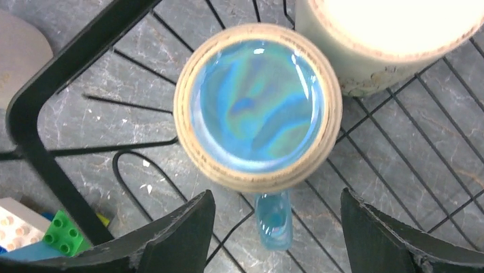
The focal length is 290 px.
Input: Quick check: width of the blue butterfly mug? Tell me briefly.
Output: Roughly 7.8 centimetres.
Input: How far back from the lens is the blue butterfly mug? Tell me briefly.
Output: It's roughly 14.0 centimetres from the lens.
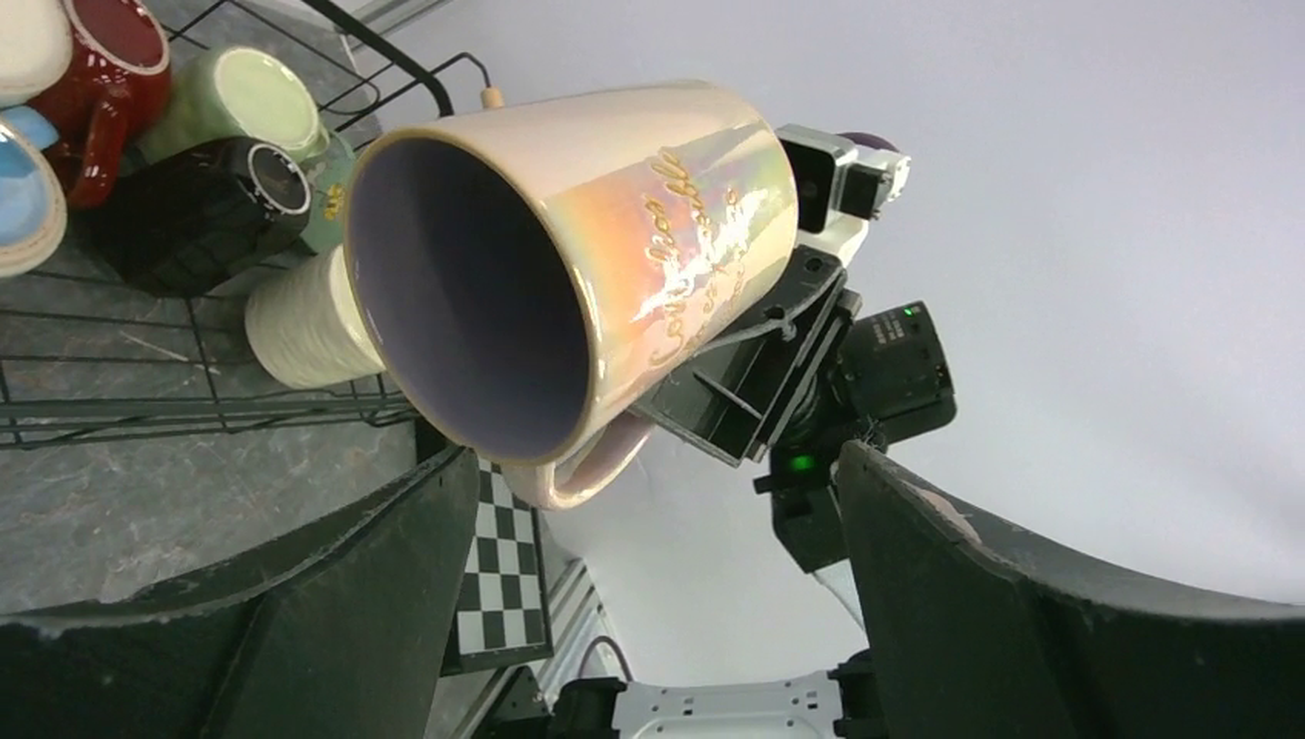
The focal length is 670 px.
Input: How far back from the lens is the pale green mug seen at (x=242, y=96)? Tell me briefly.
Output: It's roughly 43.6 centimetres from the lens.
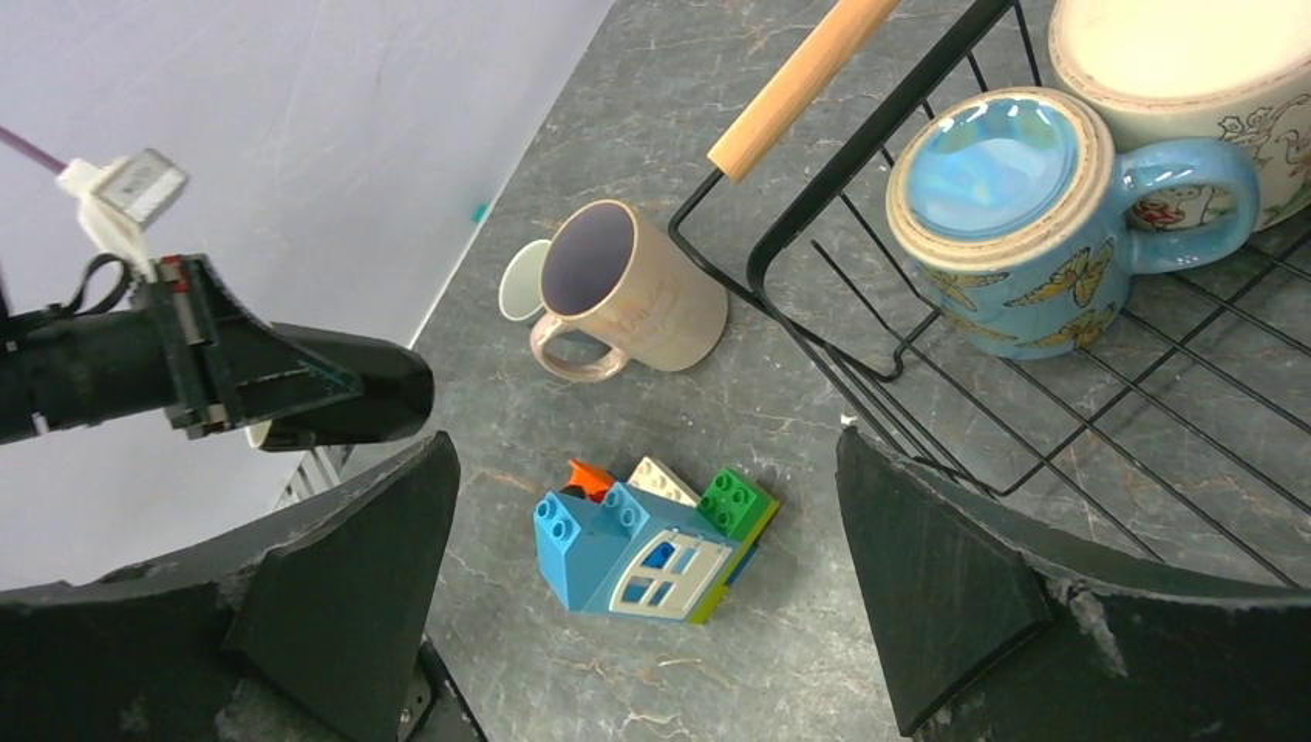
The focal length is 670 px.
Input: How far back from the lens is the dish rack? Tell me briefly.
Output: It's roughly 31.7 centimetres from the lens.
